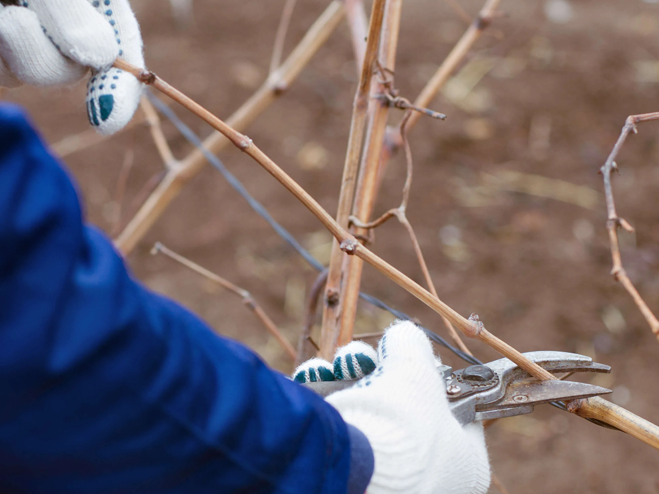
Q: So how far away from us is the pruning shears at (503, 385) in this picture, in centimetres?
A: I'd say 76.0 cm.
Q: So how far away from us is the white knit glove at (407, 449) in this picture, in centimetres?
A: I'd say 71.7 cm.
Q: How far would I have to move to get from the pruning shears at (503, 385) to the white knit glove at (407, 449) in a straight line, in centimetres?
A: Around 8.3 cm, point to point.
